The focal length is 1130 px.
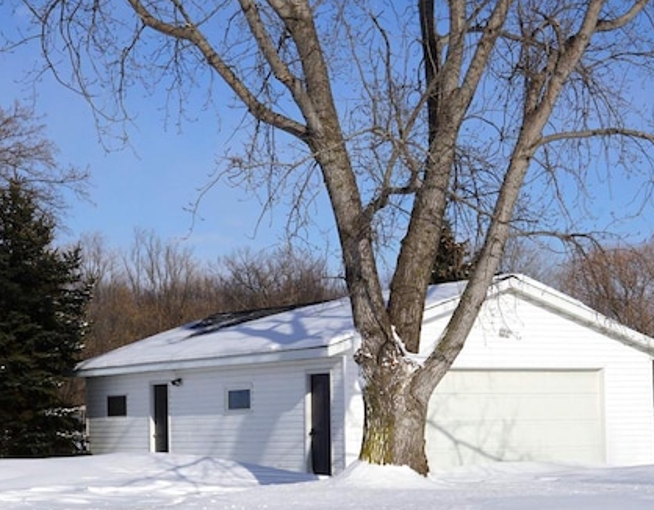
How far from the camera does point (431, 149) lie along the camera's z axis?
48.0 feet

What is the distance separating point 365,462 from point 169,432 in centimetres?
1045

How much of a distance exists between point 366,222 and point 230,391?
8761 millimetres

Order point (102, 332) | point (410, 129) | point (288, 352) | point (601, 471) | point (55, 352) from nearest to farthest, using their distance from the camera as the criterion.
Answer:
point (410, 129), point (601, 471), point (288, 352), point (55, 352), point (102, 332)

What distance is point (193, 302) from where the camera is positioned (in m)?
63.8

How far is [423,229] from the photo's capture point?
594 inches

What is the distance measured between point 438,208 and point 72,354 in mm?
17123

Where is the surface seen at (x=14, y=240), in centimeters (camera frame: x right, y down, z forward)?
(-804, -37, 2946)

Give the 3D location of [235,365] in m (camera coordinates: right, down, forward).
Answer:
(-1.76, 2.12, 21.68)

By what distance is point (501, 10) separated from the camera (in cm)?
1510

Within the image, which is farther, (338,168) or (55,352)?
(55,352)

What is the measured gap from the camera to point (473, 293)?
589 inches

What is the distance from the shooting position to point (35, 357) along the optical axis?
94.0 ft

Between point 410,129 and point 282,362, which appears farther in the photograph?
point 282,362

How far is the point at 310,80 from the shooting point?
1527 centimetres

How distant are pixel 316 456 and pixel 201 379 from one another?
4065mm

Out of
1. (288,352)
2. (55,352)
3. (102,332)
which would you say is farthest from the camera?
(102,332)

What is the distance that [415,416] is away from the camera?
48.3ft

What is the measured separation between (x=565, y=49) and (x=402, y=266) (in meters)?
3.59

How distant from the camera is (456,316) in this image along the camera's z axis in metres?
15.1

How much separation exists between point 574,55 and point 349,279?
165 inches

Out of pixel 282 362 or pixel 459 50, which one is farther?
pixel 282 362

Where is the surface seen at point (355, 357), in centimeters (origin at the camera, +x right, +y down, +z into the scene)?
(39, 139, 1523)
